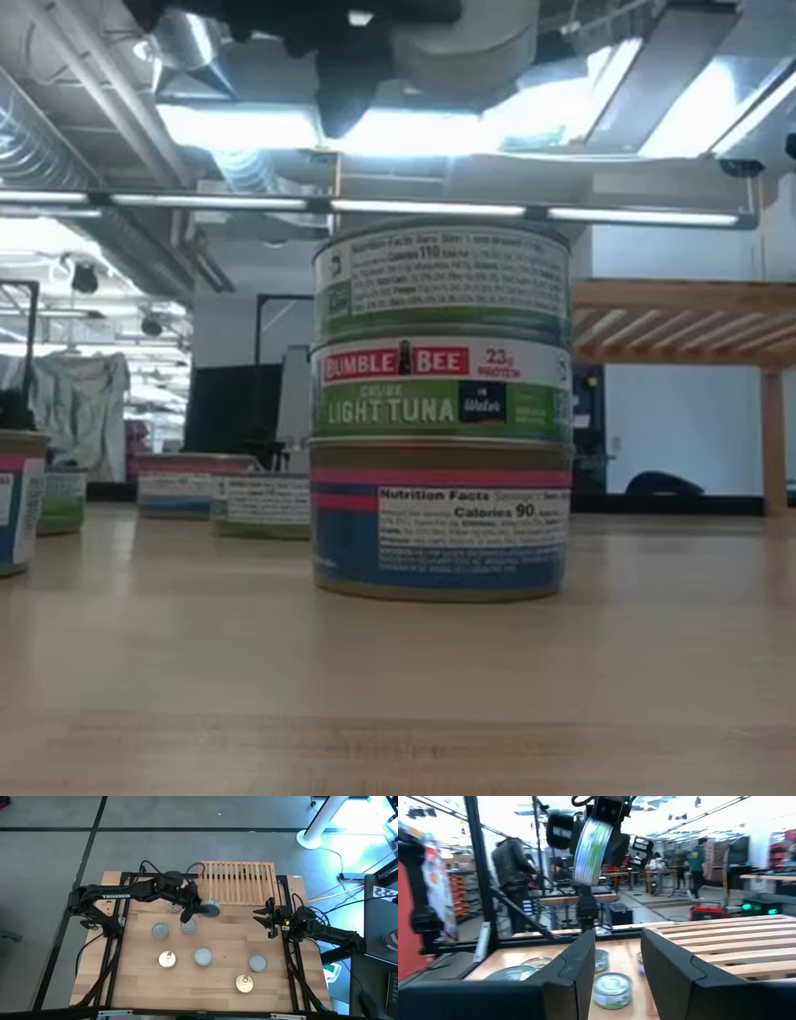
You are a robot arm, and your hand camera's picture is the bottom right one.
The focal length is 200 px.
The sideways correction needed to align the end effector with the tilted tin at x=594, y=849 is 1.2 cm to the left.
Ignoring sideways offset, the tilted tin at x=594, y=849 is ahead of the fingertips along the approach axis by 20.4 cm.
